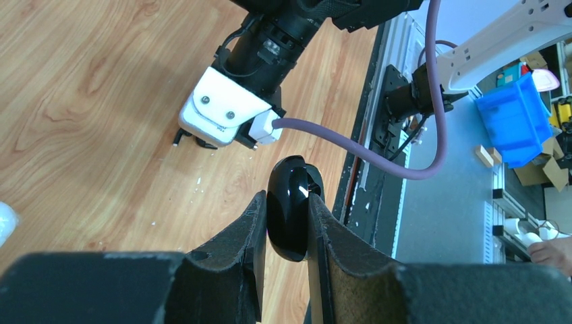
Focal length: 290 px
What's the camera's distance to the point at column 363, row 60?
approximately 60 centimetres
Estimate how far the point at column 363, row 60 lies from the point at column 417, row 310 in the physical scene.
approximately 62 centimetres
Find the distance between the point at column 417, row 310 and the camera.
approximately 3 centimetres
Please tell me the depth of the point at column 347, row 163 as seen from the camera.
approximately 51 centimetres
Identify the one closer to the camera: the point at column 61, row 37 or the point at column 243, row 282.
the point at column 243, row 282
